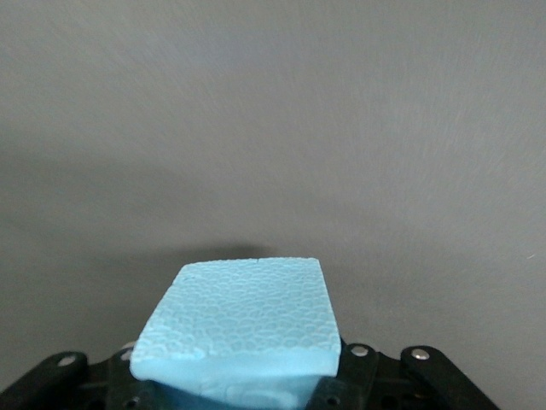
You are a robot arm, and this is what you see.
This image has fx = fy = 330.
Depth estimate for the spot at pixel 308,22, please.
around 16.1cm
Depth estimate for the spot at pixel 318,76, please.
around 16.6cm
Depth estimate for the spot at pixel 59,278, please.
around 17.7cm
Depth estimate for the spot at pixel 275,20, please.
around 15.9cm
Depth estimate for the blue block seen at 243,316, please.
around 10.8cm
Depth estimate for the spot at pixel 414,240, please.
around 18.5cm
